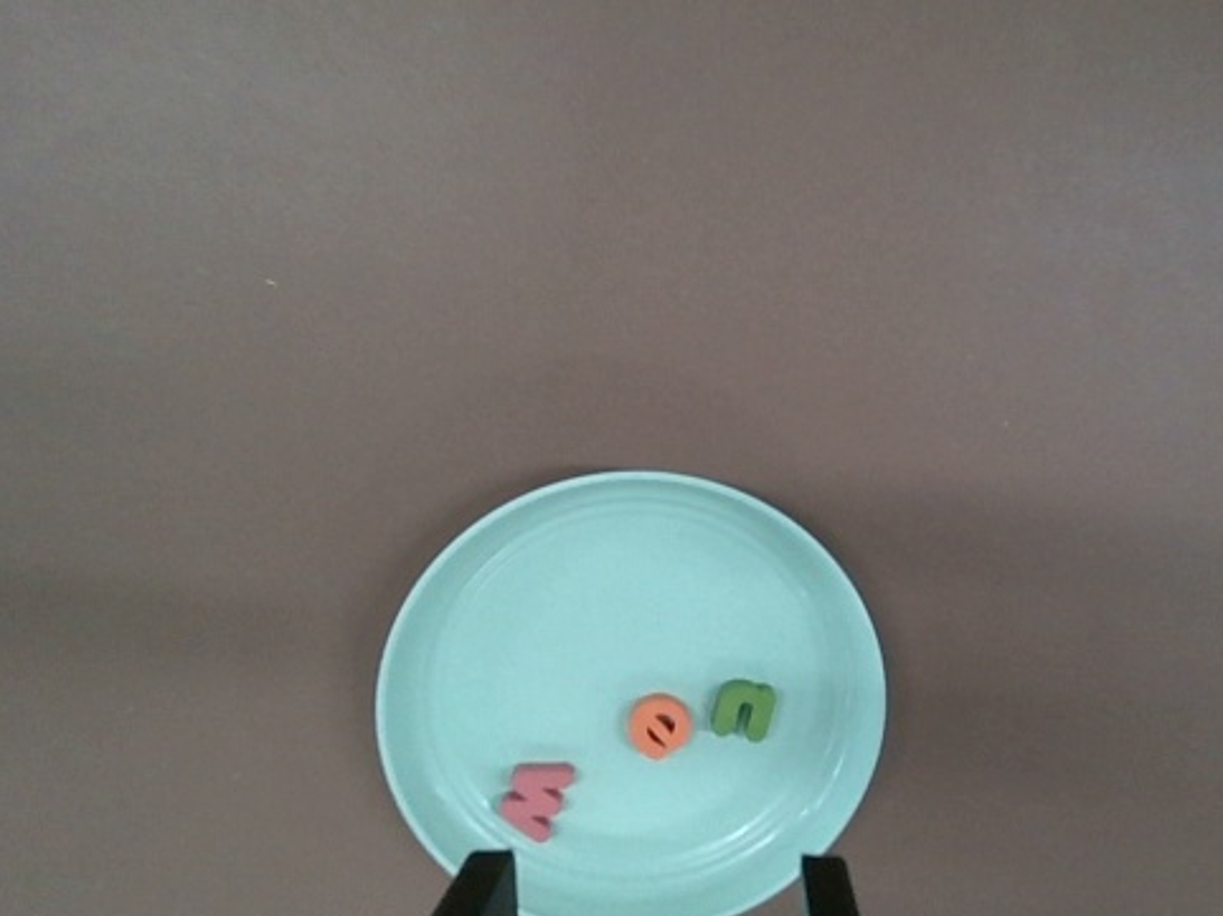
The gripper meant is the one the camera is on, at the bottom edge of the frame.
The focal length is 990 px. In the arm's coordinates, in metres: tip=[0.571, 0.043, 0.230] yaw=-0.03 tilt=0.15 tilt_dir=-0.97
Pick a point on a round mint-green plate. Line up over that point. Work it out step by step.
Round mint-green plate: at (610, 587)
Spot straight below the gripper: (640, 566)
Gap right in the picture ≈ -0.012 m
Gap up in the picture ≈ -0.008 m
Picture right, in the arm's axes = (cos(yaw), sin(yaw)) = (cos(-0.03), sin(-0.03)) = (1.000, -0.030)
Picture up, in the arm's axes = (-sin(yaw), cos(yaw)) = (0.030, 1.000)
Move = gap right * picture right + gap up * picture up = -0.012 * (1.000, -0.030) + (-0.008) * (0.030, 1.000) = (-0.012, -0.008) m
New position = tip + move = (0.571, 0.043) + (-0.012, -0.008) = (0.559, 0.035) m
Length of the move = sqrt((-0.012)^2 + (-0.008)^2) = 0.014 m
Lined up before moving (within 0.02 m)? 0.014 < 0.02, so yes
